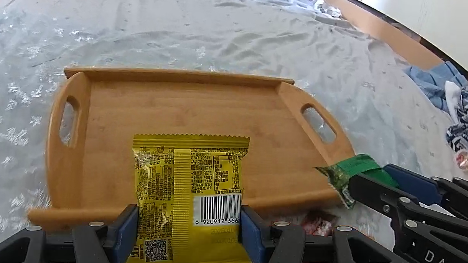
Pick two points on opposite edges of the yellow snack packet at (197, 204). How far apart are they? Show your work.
Physical size: about 5.5 cm
Endpoints: (138, 206), (241, 204)
Size in pixels = sqrt((241 - 138)^2 + (206 - 204)^2) = 103 px
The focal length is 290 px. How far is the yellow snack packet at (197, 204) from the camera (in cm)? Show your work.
Depth = focal length * physical size / size in pixels = 290 * 5.5 / 103 = 15.5 cm
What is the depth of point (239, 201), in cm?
15.0
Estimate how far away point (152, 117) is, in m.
0.36
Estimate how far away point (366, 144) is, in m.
0.40
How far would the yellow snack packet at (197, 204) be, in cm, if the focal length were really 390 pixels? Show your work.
Depth = focal length * physical size / size in pixels = 390 * 5.5 / 103 = 20.8 cm
